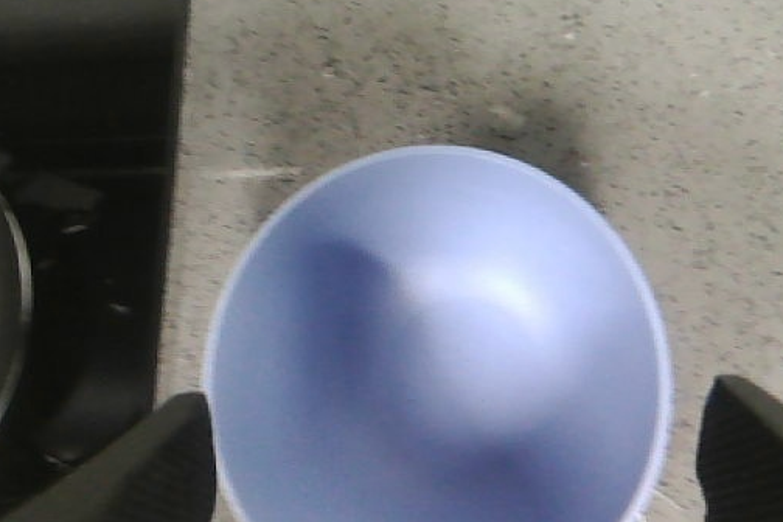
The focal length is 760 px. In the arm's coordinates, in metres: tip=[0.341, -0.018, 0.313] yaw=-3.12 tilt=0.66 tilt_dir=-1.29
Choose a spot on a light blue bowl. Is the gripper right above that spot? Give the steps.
Light blue bowl: at (437, 386)
Going straight down, the gripper lands at: (557, 441)
Offset right in the image ≈ -0.048 m
Offset up in the image ≈ 0.022 m
Image right, in the arm's axes = (cos(yaw), sin(yaw)) = (cos(-3.12), sin(-3.12)) = (-1.000, -0.022)
Image up, in the arm's axes = (-sin(yaw), cos(yaw)) = (0.022, -1.000)
Move = offset right · image right + offset up · image up = -0.048 · (-1.000, -0.022) + 0.022 · (0.022, -1.000) = (0.048, -0.021) m
New position = tip + move = (0.341, -0.018) + (0.048, -0.021) = (0.389, -0.039) m
Length of the move = √(0.048² + (-0.021)²) = 0.052 m
Lined up (within 0.02 m)? 0.052 ≥ 0.02, so no
